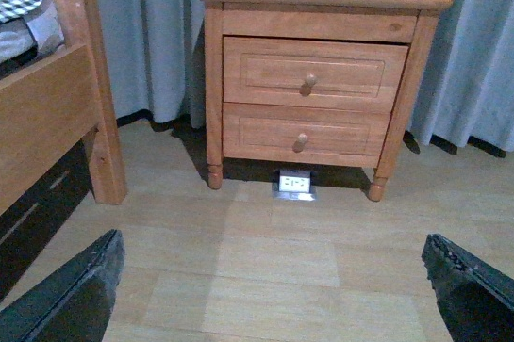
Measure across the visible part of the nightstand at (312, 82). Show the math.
Real size ≈ 44.9 cm
Endpoints: (205, 75), (416, 90)
Size in pixels = √((416 − 205)² + (90 − 75)²) = 212 px
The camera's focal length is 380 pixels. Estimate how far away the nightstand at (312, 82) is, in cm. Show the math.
Depth = focal length × real size ÷ size in pixels = 380 × 44.9 ÷ 212 = 80.5 cm
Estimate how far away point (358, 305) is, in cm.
69.8
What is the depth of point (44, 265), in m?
0.76
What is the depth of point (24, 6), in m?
0.58
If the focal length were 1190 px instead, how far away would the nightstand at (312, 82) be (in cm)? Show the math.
Depth = focal length × real size ÷ size in pixels = 1190 × 44.9 ÷ 212 = 252.0 cm
